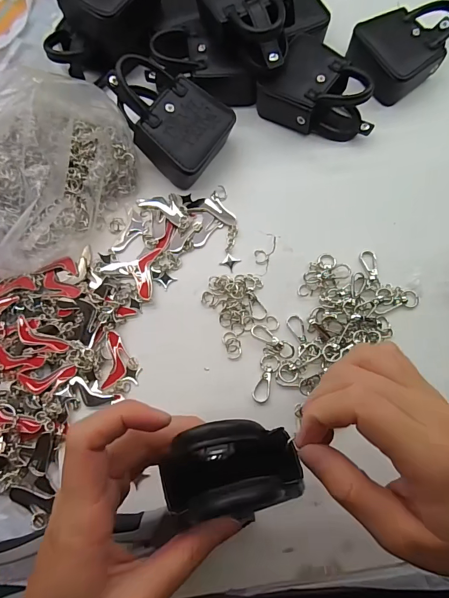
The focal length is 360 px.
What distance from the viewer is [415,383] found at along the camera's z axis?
0.586ft

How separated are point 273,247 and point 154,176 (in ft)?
0.43

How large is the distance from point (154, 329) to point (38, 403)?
106 mm

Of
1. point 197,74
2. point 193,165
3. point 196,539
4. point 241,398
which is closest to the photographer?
point 196,539

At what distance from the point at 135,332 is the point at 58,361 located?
0.212 feet

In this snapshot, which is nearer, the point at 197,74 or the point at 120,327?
the point at 120,327

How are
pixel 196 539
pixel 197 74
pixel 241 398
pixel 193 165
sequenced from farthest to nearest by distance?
1. pixel 197 74
2. pixel 193 165
3. pixel 241 398
4. pixel 196 539

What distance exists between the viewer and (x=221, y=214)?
1.092ft

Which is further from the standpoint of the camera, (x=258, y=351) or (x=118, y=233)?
(x=118, y=233)

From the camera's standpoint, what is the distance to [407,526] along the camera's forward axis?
15.1 cm

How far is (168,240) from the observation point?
1.067 ft

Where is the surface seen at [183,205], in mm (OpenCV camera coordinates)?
(-36, -84, 332)

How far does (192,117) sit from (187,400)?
238mm

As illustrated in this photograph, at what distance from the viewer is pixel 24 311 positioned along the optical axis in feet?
1.01

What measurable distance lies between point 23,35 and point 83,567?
0.50m

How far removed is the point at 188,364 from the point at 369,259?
7.10 inches

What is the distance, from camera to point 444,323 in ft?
0.97

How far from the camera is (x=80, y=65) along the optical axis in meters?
0.37

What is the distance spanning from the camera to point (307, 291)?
30.6cm

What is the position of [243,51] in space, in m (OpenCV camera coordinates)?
(0.017, -0.224, 0.337)

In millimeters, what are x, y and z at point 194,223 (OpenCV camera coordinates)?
(-27, -67, 328)

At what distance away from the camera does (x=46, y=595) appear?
15.1 centimetres

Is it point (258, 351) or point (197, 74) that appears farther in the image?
point (197, 74)
